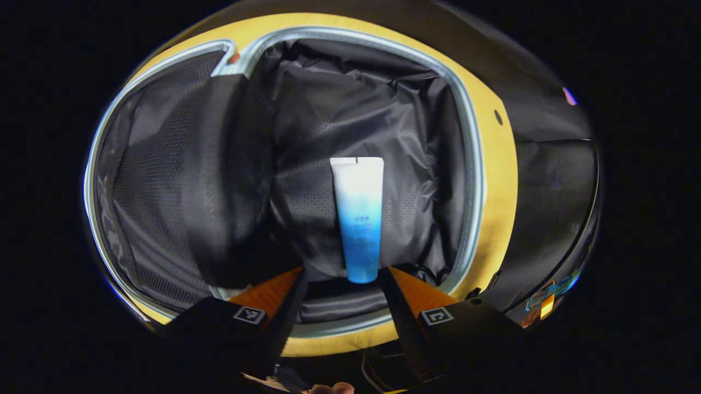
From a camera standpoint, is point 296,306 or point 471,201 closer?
point 296,306

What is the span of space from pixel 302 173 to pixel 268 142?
0.043 metres

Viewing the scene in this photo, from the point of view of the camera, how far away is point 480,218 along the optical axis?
0.423ft

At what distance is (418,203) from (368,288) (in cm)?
11.1

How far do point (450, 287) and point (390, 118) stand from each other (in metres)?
0.214

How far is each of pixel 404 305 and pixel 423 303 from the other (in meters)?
0.012

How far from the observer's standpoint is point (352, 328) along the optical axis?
0.118 metres

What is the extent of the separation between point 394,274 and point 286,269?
95mm

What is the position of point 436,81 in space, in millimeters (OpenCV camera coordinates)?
(101, -155, 138)

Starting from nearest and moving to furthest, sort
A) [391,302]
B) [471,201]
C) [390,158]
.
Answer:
1. [391,302]
2. [471,201]
3. [390,158]

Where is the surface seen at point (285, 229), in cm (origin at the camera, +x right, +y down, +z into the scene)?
(-5.6, 3.0, 14.2)

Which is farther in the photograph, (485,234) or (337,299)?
(485,234)

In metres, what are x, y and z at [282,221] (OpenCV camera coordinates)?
(-0.058, 0.022, 0.141)

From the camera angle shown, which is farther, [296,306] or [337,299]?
[337,299]

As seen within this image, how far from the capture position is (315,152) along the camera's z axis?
5.67 inches

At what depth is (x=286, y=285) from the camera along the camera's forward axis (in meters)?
0.104

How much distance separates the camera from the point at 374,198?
144 millimetres

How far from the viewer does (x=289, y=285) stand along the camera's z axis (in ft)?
0.347

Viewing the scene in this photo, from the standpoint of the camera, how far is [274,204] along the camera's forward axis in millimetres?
137

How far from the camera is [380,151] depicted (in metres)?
0.160

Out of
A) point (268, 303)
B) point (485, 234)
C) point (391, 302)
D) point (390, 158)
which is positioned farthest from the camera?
point (485, 234)

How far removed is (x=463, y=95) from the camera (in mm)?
115

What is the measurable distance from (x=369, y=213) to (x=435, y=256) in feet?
0.326
